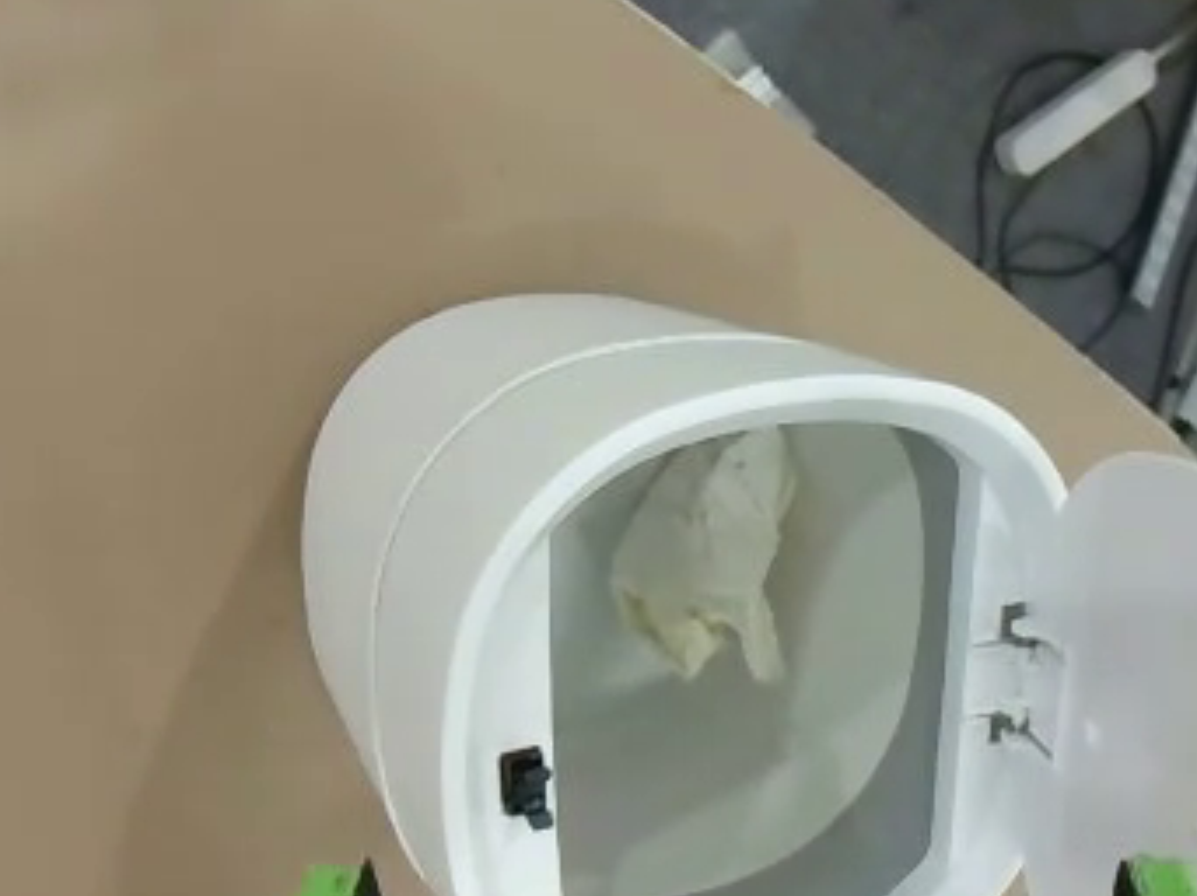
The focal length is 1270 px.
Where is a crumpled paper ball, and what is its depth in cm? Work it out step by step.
Location: (708, 554)
Edges: (616, 544), (776, 556)
Size in the image = sqrt((776 - 616)**2 + (556 - 544)**2) = 160 px
Actual size ~ 4.2 cm
Distance = focal length * actual size / size in the image = 1270 * 4.2 / 160 = 33.3 cm
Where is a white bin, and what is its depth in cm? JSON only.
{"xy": [414, 603], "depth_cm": 20.5}
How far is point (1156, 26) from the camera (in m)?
1.51
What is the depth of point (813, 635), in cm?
33.2
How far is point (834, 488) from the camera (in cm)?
31.0
